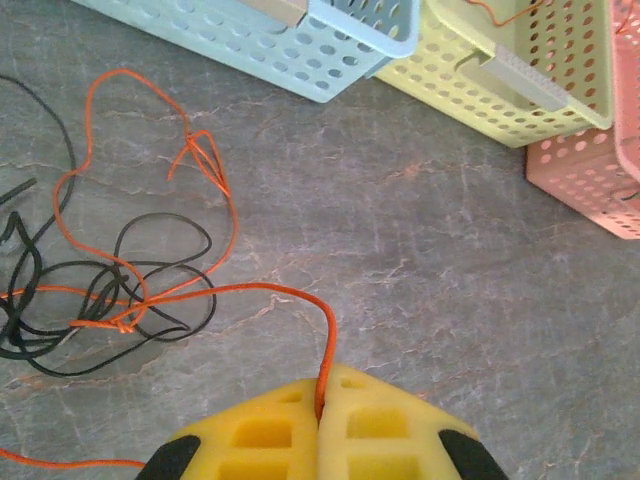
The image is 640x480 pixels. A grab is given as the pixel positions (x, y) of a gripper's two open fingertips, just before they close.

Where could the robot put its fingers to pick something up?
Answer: [[209, 272], [315, 312]]

